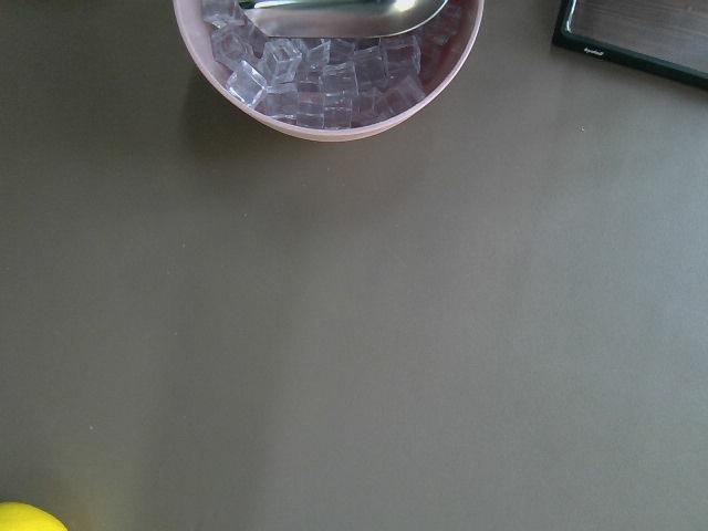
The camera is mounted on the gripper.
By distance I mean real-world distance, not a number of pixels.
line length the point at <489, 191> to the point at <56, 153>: 13.6 in
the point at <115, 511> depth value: 15.2 in
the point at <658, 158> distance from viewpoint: 16.5 in
